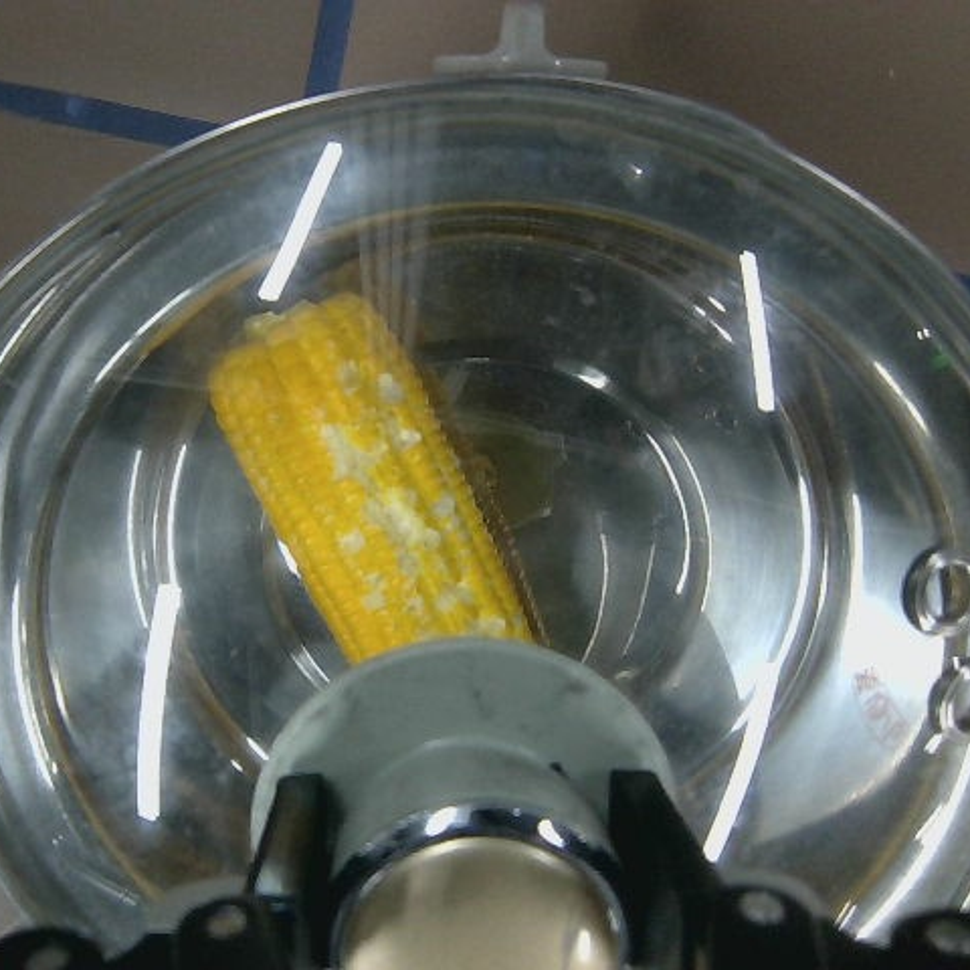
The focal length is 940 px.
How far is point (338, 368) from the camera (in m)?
0.222
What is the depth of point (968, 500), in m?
0.194
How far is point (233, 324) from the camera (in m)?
0.213
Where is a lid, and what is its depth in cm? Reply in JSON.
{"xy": [690, 504], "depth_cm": 26.5}
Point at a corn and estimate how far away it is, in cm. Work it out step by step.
Pixel: (322, 405)
Opposite edges: (278, 536), (451, 450)
Apparent span = √((451 - 278)² + (536 - 450)²) = 193 px
Actual span ≈ 4.9 cm
Depth = focal length · actual span / apparent span = 940 · 4.9 / 193 = 23.9 cm
